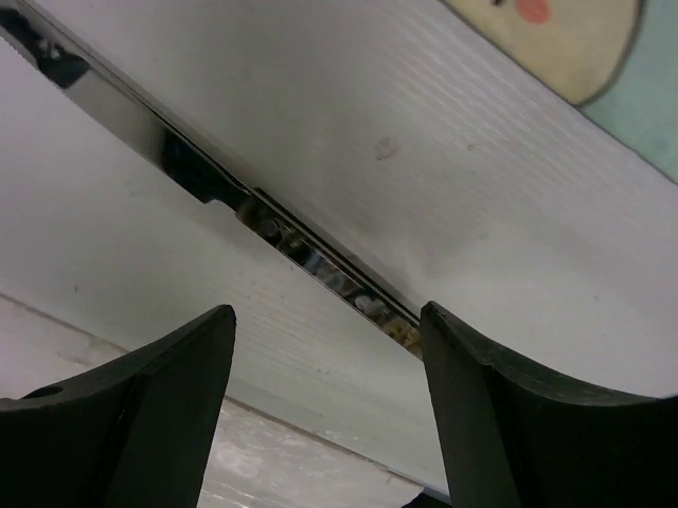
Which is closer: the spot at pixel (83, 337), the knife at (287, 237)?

knife at (287, 237)

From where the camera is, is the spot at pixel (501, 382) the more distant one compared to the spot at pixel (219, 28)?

no

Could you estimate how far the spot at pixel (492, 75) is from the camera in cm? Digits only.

11.7

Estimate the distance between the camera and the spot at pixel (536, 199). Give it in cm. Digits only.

13.7

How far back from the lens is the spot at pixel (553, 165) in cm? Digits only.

13.0

